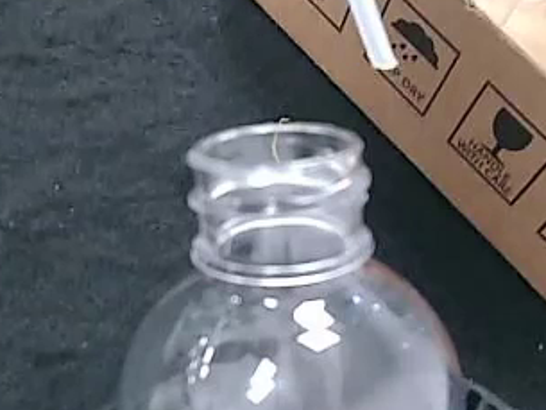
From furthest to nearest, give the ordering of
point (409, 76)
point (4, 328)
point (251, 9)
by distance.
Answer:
point (251, 9) → point (409, 76) → point (4, 328)

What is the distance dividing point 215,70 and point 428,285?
79 millimetres

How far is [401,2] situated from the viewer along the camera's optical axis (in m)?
0.184

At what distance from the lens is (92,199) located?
0.618 feet

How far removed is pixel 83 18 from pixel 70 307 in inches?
3.23

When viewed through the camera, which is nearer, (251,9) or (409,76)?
(409,76)

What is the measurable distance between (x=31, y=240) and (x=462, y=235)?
0.105 metres

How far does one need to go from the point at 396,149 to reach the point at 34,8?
0.325ft

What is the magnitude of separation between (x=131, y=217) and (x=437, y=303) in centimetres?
7.5

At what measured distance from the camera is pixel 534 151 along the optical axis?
172 millimetres

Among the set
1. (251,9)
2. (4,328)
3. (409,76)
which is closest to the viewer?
(4,328)

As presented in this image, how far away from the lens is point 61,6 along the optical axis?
21.8 centimetres

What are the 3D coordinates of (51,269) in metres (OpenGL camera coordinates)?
(-0.048, -0.014, -0.177)

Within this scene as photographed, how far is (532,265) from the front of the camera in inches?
7.45

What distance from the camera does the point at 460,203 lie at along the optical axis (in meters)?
0.199

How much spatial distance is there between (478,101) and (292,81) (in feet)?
0.194

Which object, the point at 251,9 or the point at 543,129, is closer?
the point at 543,129

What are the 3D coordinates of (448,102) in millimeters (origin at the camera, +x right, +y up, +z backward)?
(40, 23, -186)

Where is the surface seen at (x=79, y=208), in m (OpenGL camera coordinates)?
(-0.044, -0.001, -0.186)

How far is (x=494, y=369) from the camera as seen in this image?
0.614 ft

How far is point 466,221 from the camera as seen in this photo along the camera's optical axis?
8.24 inches

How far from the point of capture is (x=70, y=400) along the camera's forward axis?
0.531 ft

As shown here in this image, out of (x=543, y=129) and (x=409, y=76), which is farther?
(x=409, y=76)
